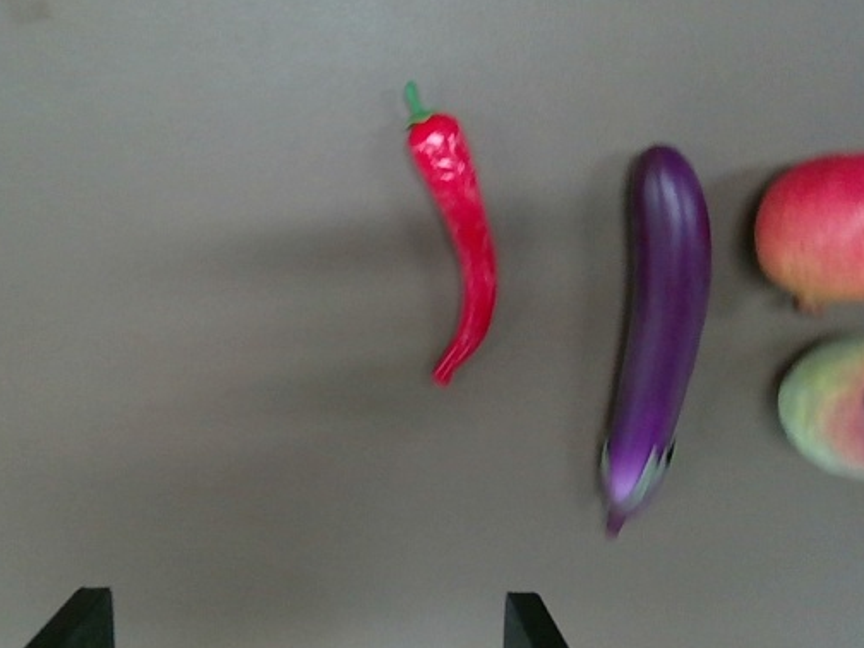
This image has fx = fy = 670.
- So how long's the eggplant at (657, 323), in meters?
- 0.216 m.
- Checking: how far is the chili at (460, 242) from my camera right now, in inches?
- 14.8 in.
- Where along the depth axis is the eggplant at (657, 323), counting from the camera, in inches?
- 14.7 in.
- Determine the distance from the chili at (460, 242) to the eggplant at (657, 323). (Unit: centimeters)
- 12.1 cm.
